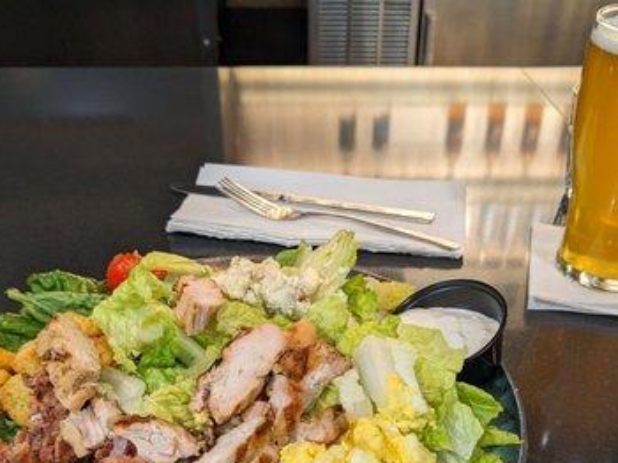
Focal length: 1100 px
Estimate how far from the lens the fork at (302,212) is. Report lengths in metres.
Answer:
about 0.738 m
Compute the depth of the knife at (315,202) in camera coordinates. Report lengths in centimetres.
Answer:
about 74.4 cm
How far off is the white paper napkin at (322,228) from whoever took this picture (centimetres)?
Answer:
about 72.4 cm
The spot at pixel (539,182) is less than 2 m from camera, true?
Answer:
yes
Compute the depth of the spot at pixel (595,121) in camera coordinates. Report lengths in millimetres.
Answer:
about 634 mm
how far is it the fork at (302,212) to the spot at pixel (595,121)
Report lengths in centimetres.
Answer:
about 20.3 cm
